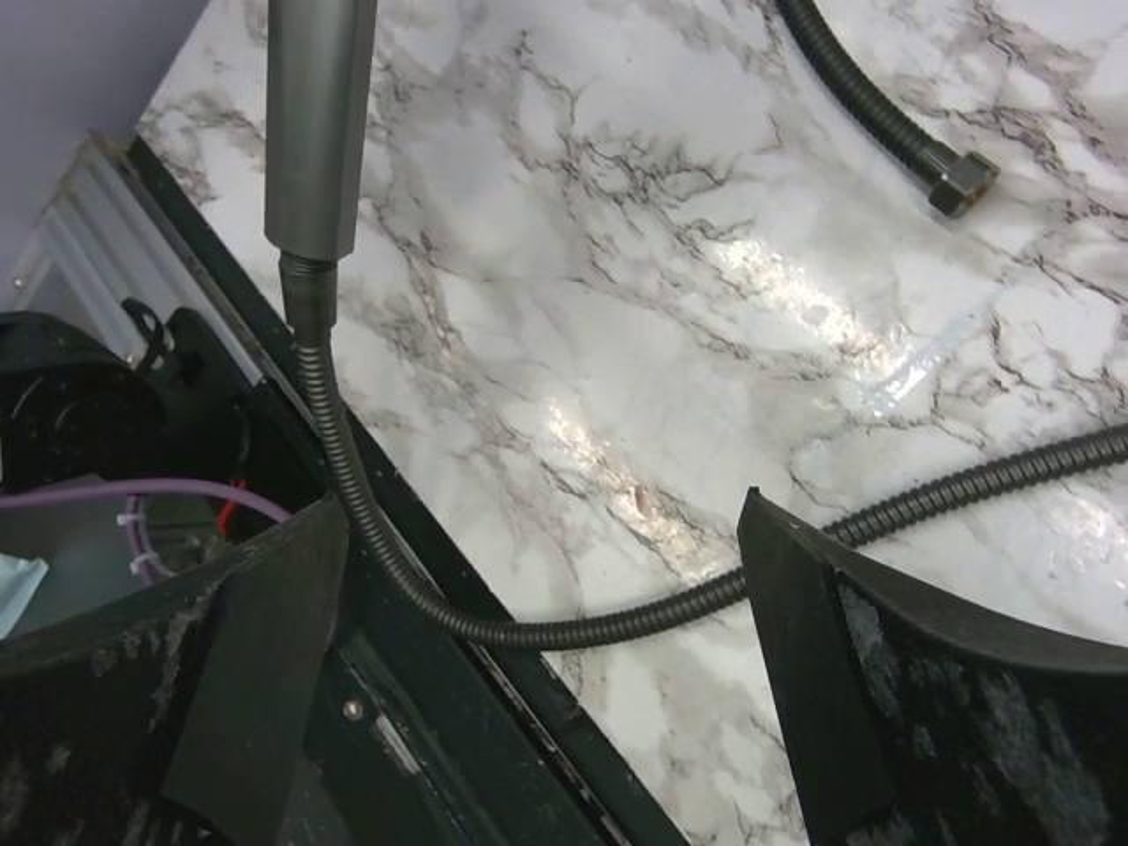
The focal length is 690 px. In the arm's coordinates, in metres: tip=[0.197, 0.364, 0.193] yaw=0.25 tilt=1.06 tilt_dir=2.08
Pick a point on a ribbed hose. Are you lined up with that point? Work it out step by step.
Ribbed hose: at (1083, 453)
Where the gripper would land if it went straight down: (723, 516)
Gap right in the picture ≈ 0.133 m
Gap up in the picture ≈ 0.021 m
Picture right, in the arm's axes = (cos(yaw), sin(yaw)) = (cos(0.25), sin(0.25)) = (0.969, 0.247)
Picture up, in the arm's axes = (-sin(yaw), cos(yaw)) = (-0.247, 0.969)
Move = gap right × picture right + gap up × picture up = 0.133 × (0.969, 0.247) + 0.021 × (-0.247, 0.969) = (0.124, 0.053) m
Target = tip + move = (0.197, 0.364) + (0.124, 0.053) = (0.321, 0.417) m
Length of the move = √(0.124² + 0.053²) = 0.135 m
Lined up (within 0.02 m)? 0.135 ≥ 0.02, so no
